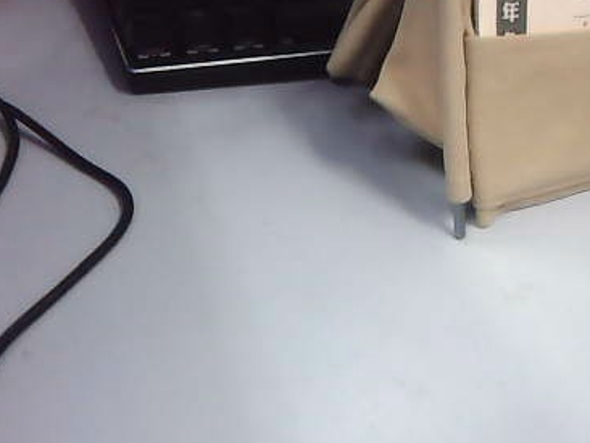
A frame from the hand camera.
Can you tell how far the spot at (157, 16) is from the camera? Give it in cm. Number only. 38.4
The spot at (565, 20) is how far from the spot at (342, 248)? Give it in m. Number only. 0.137
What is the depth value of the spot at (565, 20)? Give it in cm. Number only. 30.4
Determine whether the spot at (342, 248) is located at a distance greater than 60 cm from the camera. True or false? false
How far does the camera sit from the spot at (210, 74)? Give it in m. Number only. 0.389
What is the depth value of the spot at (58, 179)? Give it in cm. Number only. 32.7
